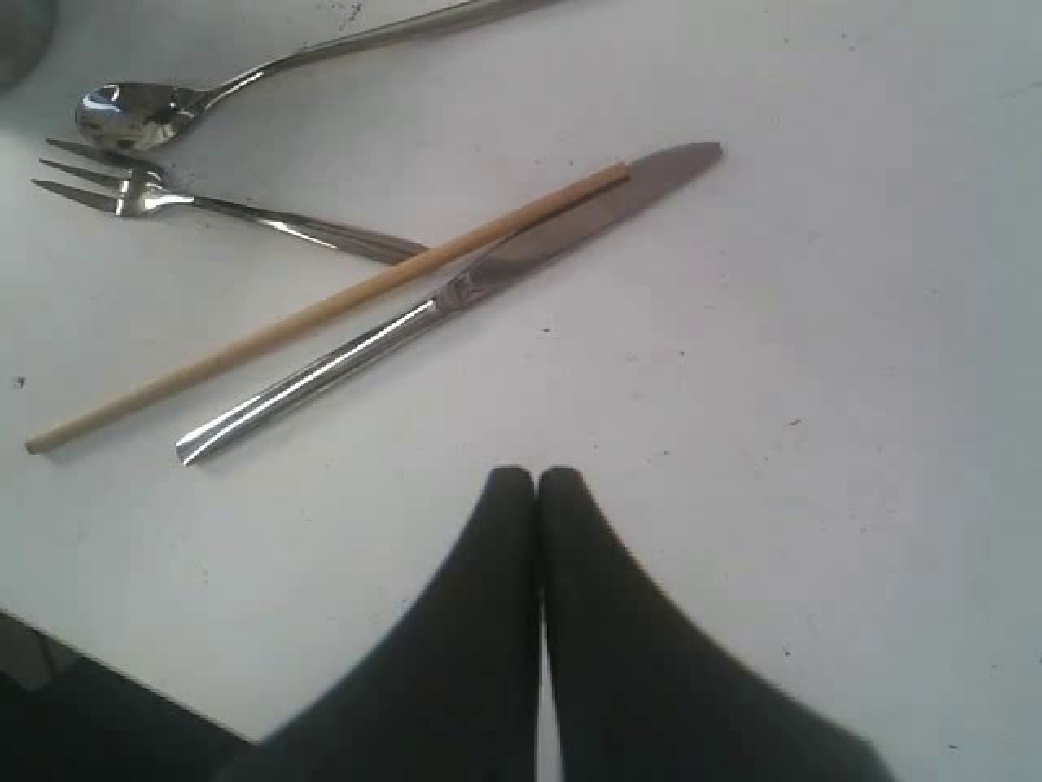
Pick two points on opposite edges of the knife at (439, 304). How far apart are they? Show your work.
Real span ≈ 21.3 cm
Edges: (181, 460), (711, 142)
Apparent span = √((711 - 181)² + (460 - 142)²) = 618 px
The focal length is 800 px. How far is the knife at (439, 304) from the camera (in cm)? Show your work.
Distance from the camera = focal length · real span / apparent span = 800 · 21.3 / 618 = 27.6 cm
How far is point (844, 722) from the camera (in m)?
0.228
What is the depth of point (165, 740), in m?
0.282
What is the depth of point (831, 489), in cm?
24.0
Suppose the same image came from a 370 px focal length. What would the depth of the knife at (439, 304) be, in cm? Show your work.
Distance from the camera = focal length · real span / apparent span = 370 · 21.3 / 618 = 12.8 cm
